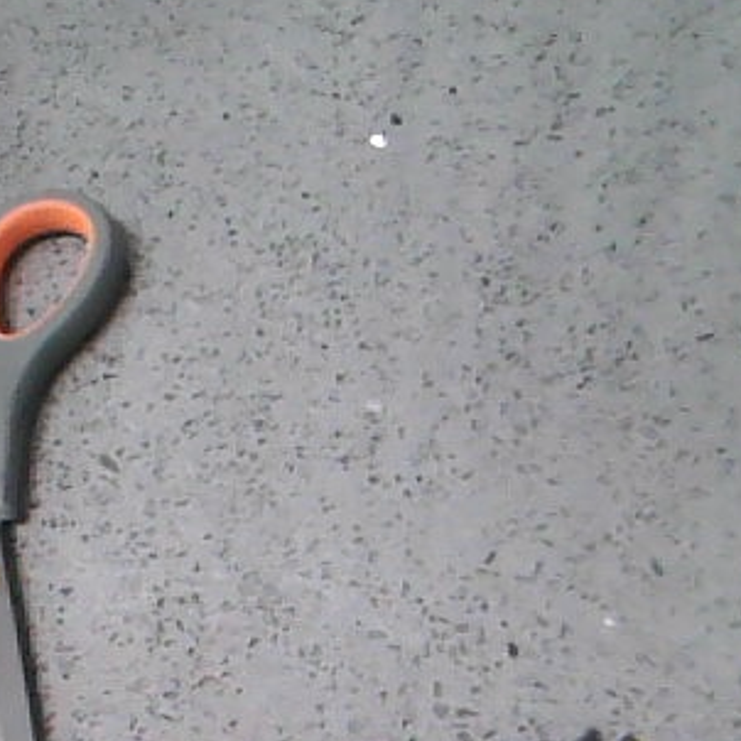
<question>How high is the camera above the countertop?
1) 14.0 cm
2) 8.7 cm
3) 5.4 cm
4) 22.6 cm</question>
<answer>4)</answer>
